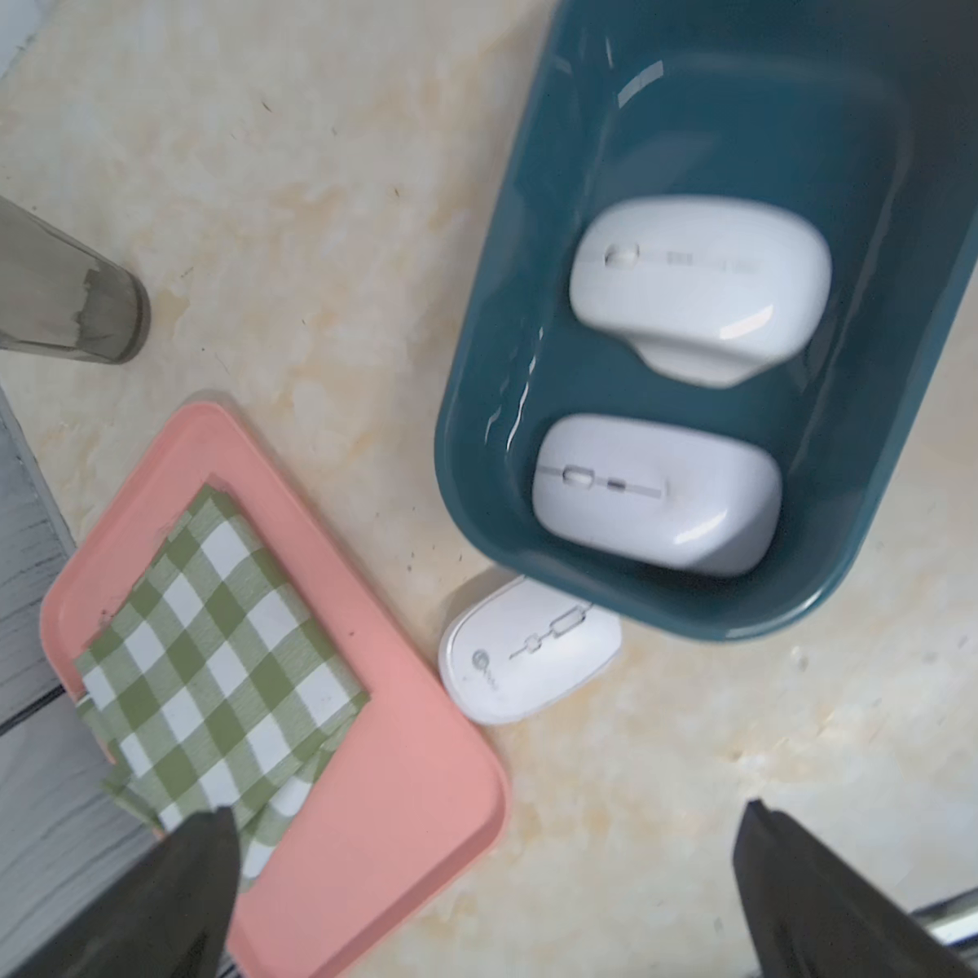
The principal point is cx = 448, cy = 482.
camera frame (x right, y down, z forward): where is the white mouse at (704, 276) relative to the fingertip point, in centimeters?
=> (9.8, -14.1, 13.0)
